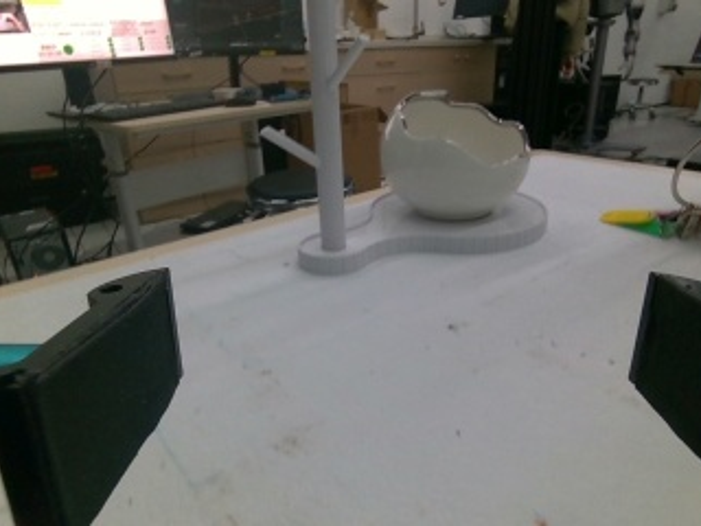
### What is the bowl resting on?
The base of the grey-white stand.

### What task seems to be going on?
The robot seems to be about to pick up the keys or put them on the stand, though it hasn't grasped anything yet.

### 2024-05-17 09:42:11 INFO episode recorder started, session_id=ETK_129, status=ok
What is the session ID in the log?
The session ID is ETK_129.

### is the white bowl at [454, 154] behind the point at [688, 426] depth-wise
yep

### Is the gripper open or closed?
The gripper is open.

